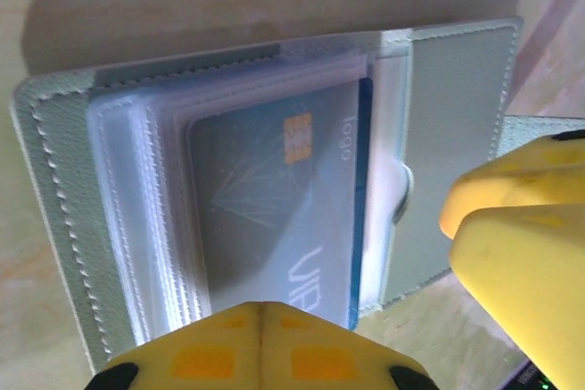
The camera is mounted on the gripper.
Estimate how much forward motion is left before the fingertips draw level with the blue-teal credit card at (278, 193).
1.3 centimeters.
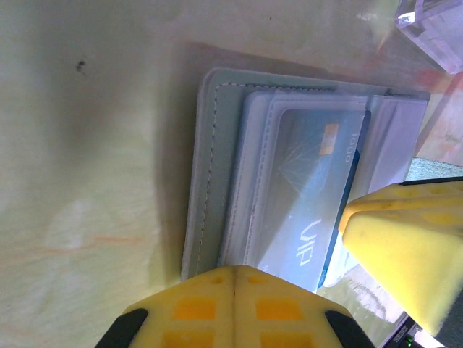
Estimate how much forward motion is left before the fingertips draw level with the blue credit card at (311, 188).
2.0 centimeters.
